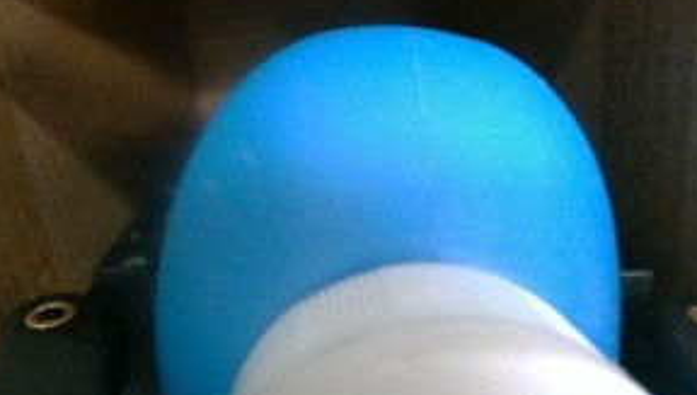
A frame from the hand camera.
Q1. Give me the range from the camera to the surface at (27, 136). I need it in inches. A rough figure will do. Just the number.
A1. 3

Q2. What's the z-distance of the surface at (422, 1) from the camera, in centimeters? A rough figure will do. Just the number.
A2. 19

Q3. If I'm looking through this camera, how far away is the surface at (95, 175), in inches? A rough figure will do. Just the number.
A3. 4

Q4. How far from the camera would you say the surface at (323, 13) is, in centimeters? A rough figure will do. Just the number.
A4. 20

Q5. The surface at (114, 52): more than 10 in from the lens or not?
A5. no

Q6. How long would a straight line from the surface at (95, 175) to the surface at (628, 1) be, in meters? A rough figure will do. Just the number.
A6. 0.09

